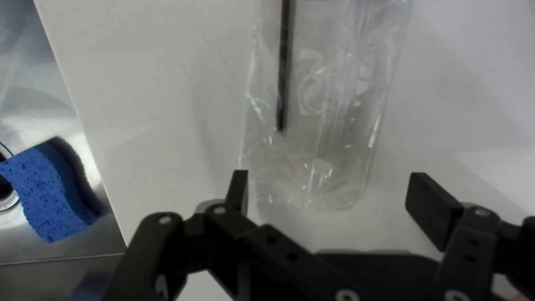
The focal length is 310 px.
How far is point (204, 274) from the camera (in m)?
0.203
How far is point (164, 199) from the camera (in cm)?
18.1
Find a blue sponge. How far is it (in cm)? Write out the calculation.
Position in the image: (38, 170)
Edge pixels: (25, 150), (69, 235)
Apparent span = √((69 - 25)² + (235 - 150)²) = 96 px
Physical span ≈ 11.3 cm
Depth = focal length · physical span / apparent span = 310 · 11.3 / 96 = 36.5 cm
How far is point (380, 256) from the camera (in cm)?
9.5
